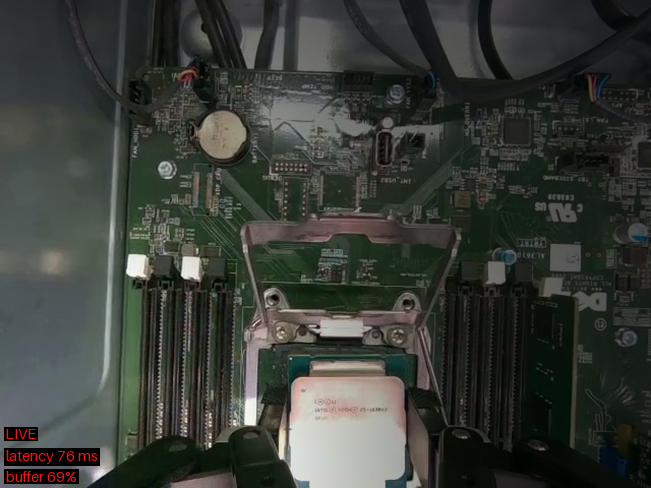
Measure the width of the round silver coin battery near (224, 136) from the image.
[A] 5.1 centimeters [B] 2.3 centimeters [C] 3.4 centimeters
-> [B] 2.3 centimeters
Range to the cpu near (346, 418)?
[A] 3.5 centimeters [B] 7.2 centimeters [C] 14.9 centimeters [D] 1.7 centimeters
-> [C] 14.9 centimeters
